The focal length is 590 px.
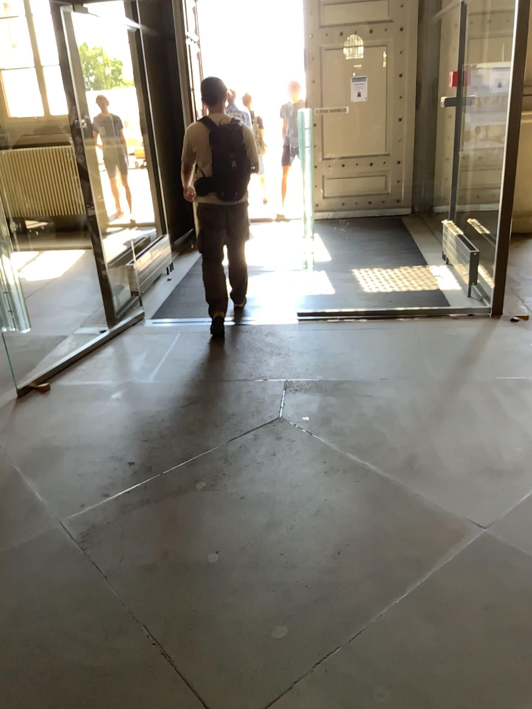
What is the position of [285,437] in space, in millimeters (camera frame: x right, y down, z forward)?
(106, 468, 3055)

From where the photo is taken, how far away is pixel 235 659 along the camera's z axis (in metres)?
1.87

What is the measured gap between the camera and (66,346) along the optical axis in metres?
4.33

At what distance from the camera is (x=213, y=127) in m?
4.16

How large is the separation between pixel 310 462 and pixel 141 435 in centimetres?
94

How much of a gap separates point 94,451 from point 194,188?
2.22 meters

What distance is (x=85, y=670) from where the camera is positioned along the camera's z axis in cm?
187

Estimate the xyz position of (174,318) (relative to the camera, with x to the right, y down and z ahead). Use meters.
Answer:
(-0.74, -0.23, 4.84)

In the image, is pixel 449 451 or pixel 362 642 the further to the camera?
pixel 449 451

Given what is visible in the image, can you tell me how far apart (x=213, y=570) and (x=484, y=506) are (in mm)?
1136

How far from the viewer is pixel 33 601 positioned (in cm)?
214

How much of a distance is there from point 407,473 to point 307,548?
2.15 ft

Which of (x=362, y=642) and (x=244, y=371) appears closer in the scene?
(x=362, y=642)

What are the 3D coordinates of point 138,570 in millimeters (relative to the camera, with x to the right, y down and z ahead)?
(-478, 848, 2246)

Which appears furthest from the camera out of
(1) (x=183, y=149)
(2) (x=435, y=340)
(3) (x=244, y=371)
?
(1) (x=183, y=149)

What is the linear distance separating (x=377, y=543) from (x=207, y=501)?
29.9 inches

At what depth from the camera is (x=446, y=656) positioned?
1828mm

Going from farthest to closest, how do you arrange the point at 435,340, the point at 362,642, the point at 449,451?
1. the point at 435,340
2. the point at 449,451
3. the point at 362,642

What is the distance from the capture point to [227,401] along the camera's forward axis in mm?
3451

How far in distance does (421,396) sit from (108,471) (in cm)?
175

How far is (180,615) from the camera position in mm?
2041

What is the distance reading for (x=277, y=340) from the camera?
423 centimetres

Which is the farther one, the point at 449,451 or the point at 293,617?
the point at 449,451
